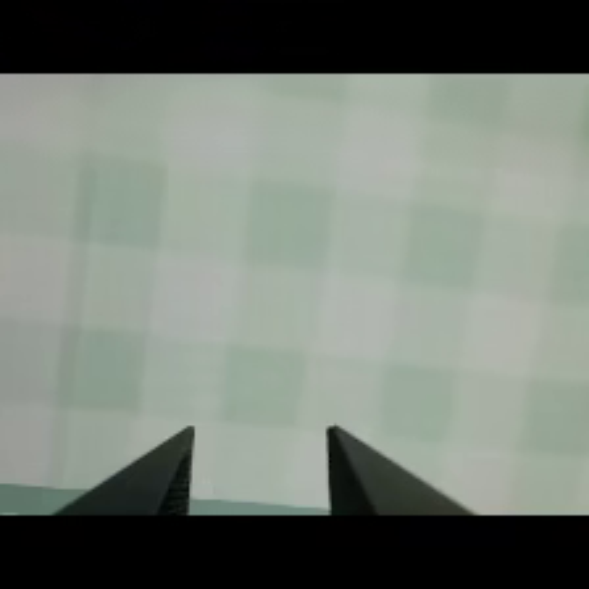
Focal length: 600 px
Operator: What's the depth to point (85,169)?
Robot: 28.8cm
Operator: What's the camera's distance to point (169,377)?
Robot: 30.5cm
Operator: I'd like to know the distance between point (493,138) and point (172,411).
Robot: 21.5cm
Operator: What is the Euclidean distance between point (259,340) and point (43,156)?
Robot: 13.6cm
Operator: Camera-to-point (172,411) range?
Robot: 30.7cm
Operator: Checking: how far is point (259,340) from my camera right now?
Robot: 30.8cm
